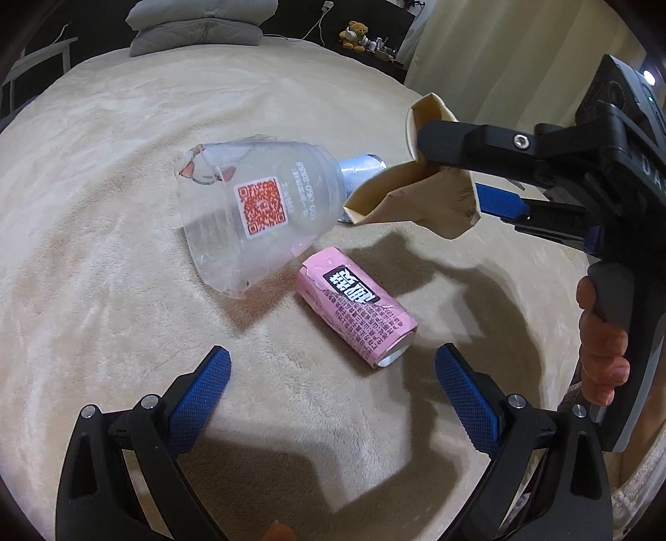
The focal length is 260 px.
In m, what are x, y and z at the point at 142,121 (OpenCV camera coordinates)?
(-0.206, -0.167, 0.177)

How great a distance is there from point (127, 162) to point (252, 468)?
0.715ft

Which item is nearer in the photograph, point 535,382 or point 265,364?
point 265,364

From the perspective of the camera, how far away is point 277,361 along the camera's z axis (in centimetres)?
11.2

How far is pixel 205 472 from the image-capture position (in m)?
0.072

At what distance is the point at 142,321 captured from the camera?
97 mm

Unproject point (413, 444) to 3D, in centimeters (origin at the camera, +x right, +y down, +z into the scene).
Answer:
(3.8, 8.2, 10.4)

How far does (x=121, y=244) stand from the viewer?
111mm

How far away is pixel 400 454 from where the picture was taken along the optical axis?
0.099 meters

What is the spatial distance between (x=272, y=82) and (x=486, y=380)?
0.452m

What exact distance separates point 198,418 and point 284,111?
1.008 feet

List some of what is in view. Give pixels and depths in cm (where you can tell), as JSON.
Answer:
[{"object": "pink box", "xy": [358, 310], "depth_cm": 11.1}, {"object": "clear plastic cup", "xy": [258, 216]}]

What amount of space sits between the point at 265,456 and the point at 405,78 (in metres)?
2.093

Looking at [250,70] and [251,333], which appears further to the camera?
[250,70]

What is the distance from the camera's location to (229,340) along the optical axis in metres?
0.110

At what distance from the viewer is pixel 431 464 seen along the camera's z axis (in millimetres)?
99

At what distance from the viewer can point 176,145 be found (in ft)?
0.534
